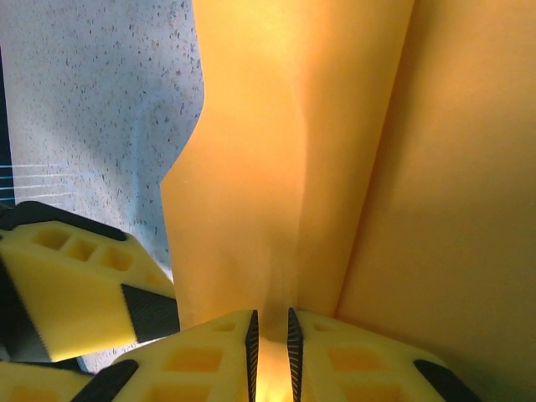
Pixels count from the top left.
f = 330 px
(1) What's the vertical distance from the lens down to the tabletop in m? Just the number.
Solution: 0.070
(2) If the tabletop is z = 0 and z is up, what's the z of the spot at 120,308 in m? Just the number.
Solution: 0.033
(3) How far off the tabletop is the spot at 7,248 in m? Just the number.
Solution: 0.059
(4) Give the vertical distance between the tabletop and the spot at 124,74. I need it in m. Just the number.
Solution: 0.000
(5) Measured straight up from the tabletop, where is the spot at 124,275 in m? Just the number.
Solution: 0.031
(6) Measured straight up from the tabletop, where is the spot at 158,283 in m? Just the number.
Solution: 0.022
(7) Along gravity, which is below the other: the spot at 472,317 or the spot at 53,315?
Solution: spot at 472,317
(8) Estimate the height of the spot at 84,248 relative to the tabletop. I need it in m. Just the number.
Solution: 0.038
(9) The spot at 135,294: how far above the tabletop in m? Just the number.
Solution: 0.030
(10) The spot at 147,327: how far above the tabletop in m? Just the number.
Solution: 0.025
